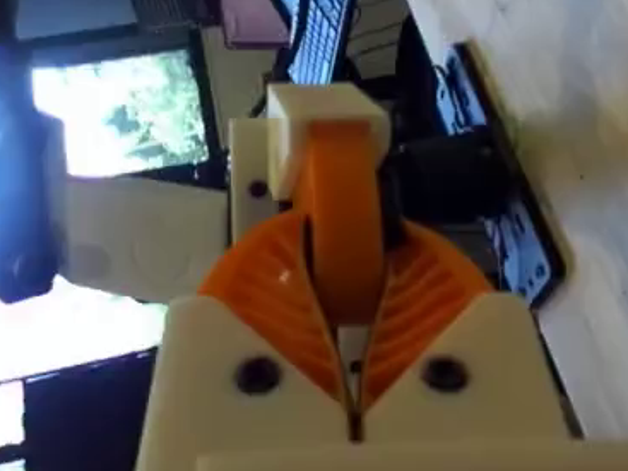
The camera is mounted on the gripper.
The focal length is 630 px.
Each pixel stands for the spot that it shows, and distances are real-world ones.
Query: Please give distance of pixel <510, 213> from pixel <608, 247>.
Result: 0.100 m.
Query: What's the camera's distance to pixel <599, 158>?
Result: 0.330 m.
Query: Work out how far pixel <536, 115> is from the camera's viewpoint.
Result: 0.387 m.
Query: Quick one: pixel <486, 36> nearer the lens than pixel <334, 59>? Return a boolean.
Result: True
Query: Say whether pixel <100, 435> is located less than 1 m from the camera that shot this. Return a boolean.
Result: False
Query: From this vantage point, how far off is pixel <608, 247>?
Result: 0.337 m.
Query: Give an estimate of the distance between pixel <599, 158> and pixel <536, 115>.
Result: 0.068 m.
